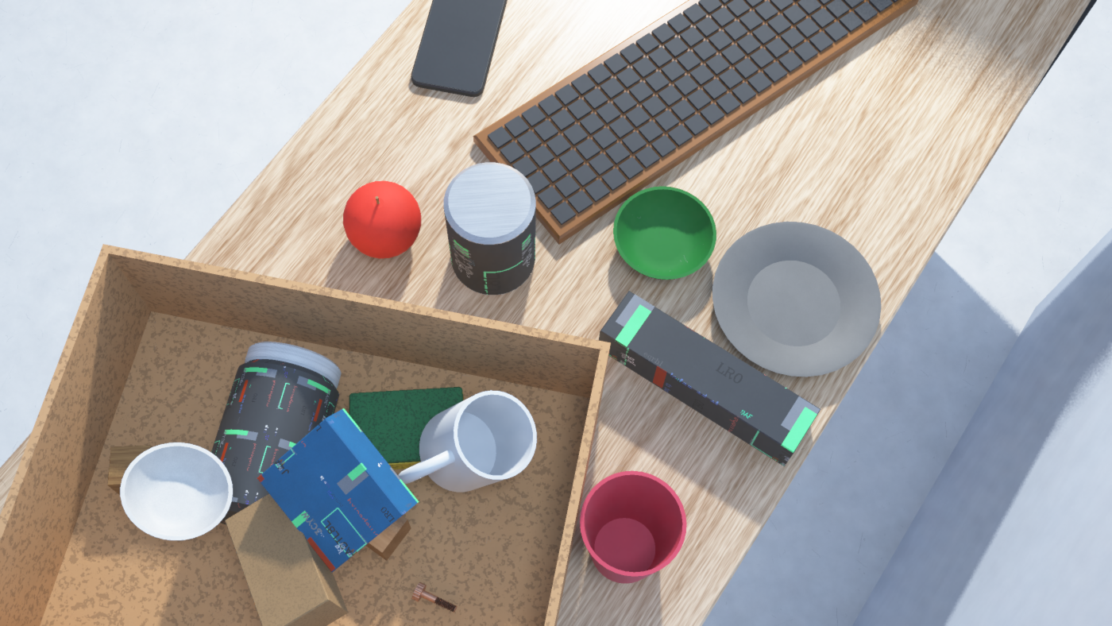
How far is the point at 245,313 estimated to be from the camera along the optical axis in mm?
1028

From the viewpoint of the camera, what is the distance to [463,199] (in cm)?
99.9

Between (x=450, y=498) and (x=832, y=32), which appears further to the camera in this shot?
(x=832, y=32)

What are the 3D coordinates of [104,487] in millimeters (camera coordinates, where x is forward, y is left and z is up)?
(1013, 366, -141)

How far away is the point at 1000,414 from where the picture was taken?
5.499 feet

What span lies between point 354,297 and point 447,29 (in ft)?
1.136

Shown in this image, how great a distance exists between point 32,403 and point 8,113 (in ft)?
1.723

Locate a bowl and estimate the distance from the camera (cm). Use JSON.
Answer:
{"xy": [176, 491], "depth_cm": 92.8}

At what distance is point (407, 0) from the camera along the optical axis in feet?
7.215

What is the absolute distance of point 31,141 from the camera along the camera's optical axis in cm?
207.8

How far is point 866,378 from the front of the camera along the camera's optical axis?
194.4cm

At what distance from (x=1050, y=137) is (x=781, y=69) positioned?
1.145 m

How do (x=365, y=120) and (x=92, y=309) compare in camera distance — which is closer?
(x=92, y=309)

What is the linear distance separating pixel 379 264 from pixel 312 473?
0.269 m

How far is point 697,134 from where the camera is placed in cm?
113.6

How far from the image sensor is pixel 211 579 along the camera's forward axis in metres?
0.986

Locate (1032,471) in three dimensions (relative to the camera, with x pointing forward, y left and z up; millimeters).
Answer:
(1255, -479, -159)

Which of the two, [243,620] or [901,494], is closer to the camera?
[243,620]
